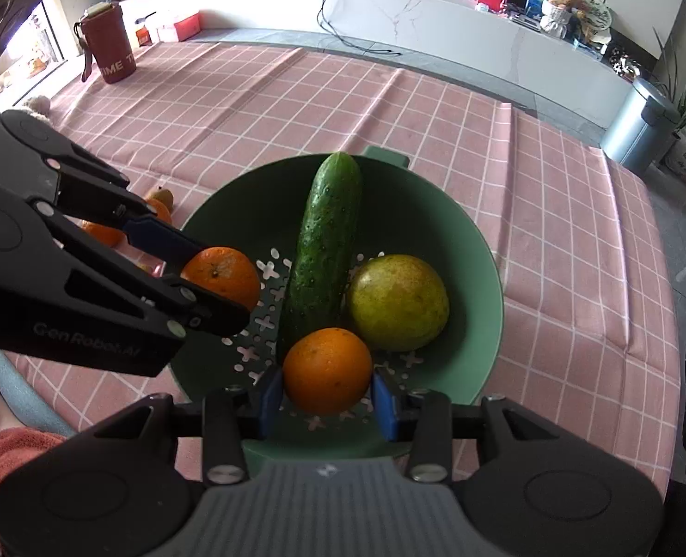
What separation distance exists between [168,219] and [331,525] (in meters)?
0.291

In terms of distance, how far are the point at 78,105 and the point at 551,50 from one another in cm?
166.4

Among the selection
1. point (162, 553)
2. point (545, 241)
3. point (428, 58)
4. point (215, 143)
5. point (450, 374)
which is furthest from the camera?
point (428, 58)

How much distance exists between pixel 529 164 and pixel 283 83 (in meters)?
0.340

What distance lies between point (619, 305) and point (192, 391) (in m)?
0.379

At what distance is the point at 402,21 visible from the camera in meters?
1.237

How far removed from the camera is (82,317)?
6.5cm

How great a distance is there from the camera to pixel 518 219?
0.316 m

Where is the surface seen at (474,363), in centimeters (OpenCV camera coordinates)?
(7.3, 4.6, 17.8)

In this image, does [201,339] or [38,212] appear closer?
[38,212]

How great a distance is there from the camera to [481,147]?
37.1 centimetres

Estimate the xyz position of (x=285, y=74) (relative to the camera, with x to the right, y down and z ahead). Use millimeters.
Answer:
(-80, -300, 440)

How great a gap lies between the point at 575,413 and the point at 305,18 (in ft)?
6.045

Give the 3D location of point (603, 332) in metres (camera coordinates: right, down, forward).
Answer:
(0.242, 0.047, 0.252)

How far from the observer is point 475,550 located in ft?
0.111

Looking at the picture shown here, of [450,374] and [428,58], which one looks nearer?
[450,374]

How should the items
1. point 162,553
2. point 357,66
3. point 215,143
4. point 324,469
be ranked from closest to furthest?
1. point 162,553
2. point 324,469
3. point 215,143
4. point 357,66

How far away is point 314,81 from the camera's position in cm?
42.8

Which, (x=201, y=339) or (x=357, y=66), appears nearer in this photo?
(x=201, y=339)

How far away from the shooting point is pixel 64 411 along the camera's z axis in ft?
0.661

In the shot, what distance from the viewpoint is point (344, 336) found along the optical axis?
5.68 inches

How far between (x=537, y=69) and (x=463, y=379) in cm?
162.7

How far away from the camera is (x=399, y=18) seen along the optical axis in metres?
1.232
